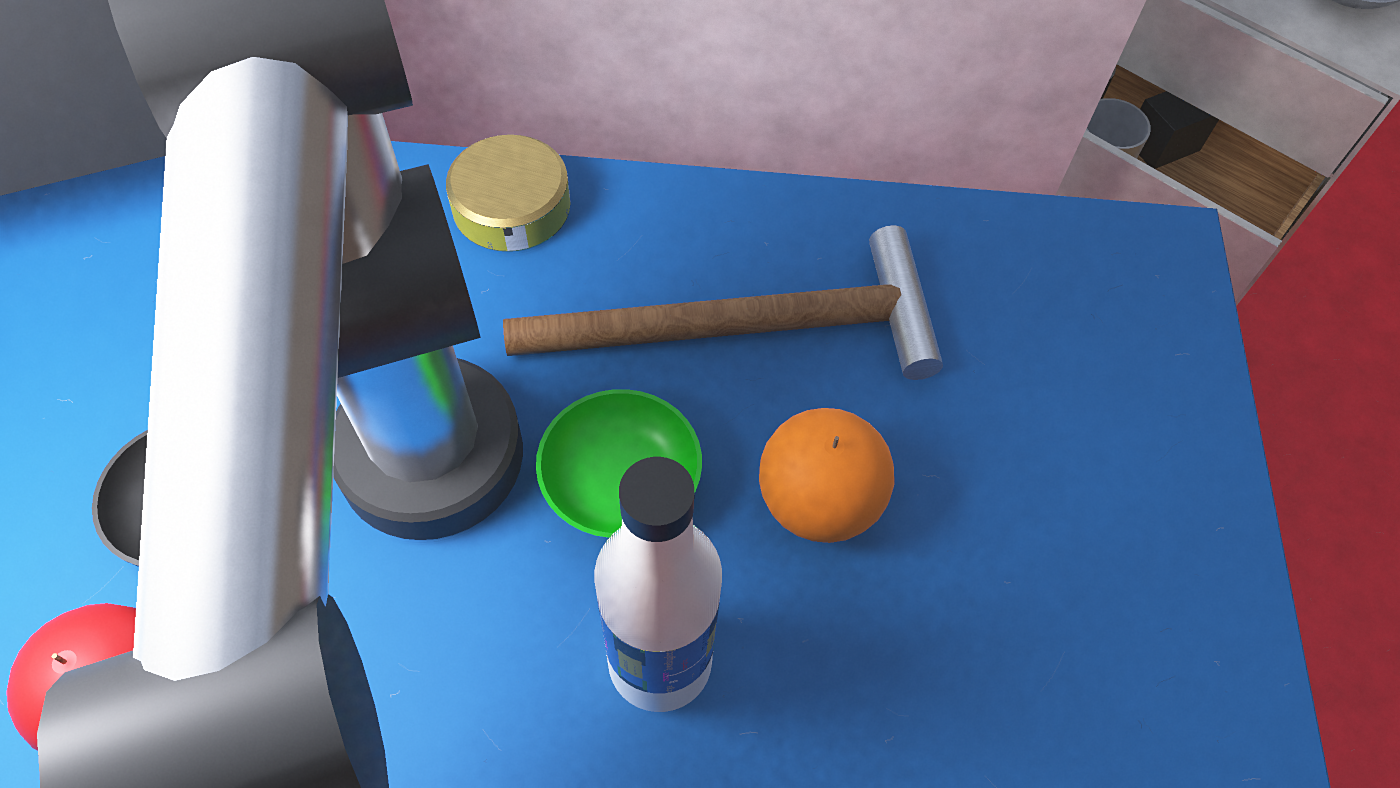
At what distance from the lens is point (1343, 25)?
4.148 feet

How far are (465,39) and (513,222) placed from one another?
483 mm

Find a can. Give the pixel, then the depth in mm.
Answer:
(508,192), 758 mm

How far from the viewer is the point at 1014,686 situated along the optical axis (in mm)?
630

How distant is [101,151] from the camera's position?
69.6 centimetres

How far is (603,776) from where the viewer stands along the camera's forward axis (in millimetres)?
599

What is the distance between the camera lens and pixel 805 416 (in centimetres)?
64.2

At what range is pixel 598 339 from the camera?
72.0 centimetres

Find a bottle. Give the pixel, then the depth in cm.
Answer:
(658,590), 47.7 cm

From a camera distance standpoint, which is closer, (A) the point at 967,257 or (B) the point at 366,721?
(B) the point at 366,721

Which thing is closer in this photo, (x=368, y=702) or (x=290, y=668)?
(x=290, y=668)

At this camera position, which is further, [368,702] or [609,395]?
[609,395]

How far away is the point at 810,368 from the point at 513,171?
25.0 cm

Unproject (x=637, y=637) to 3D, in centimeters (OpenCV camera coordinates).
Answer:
(-2.9, 11.2, 50.4)

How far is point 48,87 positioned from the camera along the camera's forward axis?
2.120 feet

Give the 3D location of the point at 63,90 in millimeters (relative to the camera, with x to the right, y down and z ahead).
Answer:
(-379, -181, 651)

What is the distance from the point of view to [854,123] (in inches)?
47.19

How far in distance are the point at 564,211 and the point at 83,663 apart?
0.41 metres

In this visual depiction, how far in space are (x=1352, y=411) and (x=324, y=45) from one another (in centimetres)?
182.8
